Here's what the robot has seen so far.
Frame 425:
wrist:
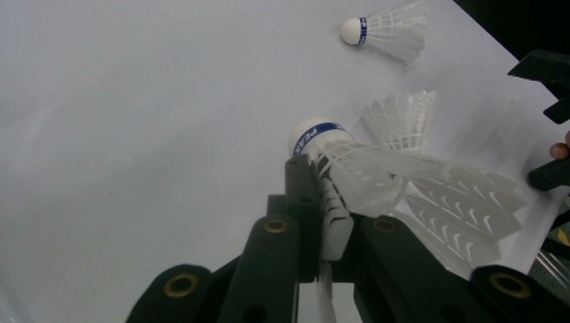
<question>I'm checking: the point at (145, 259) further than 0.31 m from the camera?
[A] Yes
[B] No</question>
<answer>B</answer>
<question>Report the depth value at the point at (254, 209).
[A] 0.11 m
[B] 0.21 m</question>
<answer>B</answer>
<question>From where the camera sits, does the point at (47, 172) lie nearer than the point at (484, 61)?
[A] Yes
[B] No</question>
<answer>A</answer>
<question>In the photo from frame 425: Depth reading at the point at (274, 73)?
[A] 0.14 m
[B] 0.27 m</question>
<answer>B</answer>
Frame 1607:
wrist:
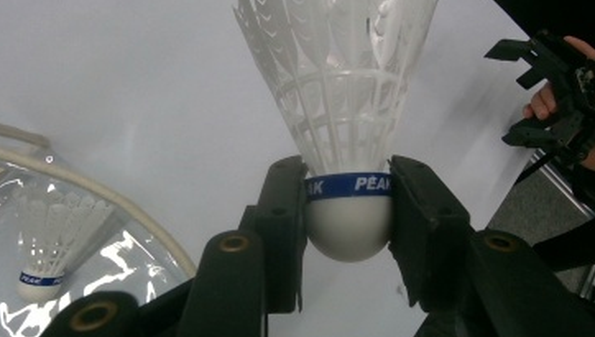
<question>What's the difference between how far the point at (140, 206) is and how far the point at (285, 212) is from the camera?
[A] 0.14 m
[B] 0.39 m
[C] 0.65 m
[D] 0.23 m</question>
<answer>D</answer>
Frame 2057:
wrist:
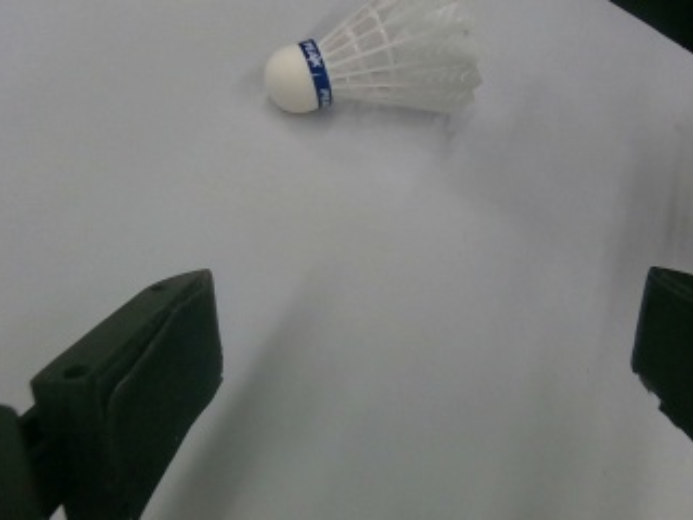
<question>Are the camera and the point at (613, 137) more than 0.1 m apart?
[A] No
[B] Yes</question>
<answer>B</answer>
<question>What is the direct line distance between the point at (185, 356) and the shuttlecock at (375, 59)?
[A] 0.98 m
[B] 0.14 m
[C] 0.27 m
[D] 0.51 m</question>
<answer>B</answer>
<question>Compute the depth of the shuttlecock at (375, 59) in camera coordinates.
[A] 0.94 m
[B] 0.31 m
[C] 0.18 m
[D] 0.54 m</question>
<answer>C</answer>
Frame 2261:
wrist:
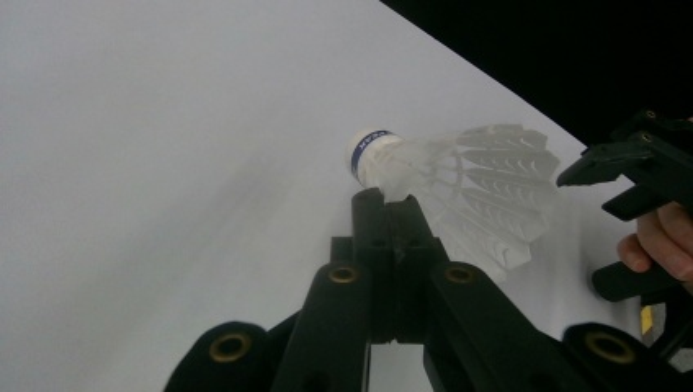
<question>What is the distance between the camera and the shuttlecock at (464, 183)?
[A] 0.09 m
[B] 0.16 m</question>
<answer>B</answer>
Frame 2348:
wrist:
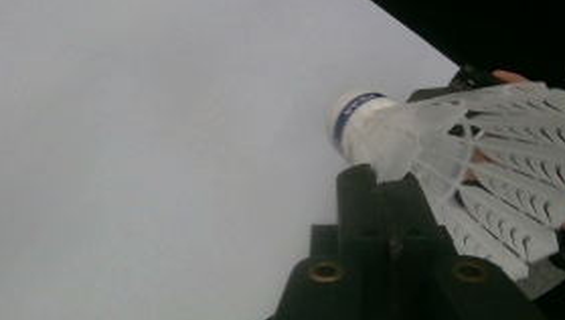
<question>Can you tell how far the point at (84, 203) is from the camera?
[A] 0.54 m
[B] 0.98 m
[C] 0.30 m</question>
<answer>C</answer>
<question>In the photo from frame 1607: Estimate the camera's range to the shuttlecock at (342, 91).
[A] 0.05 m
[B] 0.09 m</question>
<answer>B</answer>
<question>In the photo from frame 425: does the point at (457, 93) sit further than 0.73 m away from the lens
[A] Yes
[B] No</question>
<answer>B</answer>
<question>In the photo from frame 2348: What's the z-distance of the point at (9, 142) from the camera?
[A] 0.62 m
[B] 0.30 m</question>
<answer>B</answer>
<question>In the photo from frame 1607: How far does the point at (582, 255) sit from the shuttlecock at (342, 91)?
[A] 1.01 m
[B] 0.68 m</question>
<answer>B</answer>
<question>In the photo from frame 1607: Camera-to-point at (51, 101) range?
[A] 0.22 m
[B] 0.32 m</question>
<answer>B</answer>
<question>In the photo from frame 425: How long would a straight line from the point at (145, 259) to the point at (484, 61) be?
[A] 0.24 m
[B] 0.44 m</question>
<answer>B</answer>
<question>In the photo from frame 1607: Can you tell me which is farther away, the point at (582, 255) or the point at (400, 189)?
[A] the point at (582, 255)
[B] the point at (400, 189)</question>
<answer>A</answer>
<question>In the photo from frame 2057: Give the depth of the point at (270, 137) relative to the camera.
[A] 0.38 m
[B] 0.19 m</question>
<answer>B</answer>
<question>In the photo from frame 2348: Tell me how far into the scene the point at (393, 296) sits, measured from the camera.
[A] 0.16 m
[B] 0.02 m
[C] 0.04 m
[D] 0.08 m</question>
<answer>D</answer>
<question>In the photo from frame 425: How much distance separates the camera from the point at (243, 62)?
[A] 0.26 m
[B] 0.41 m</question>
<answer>A</answer>
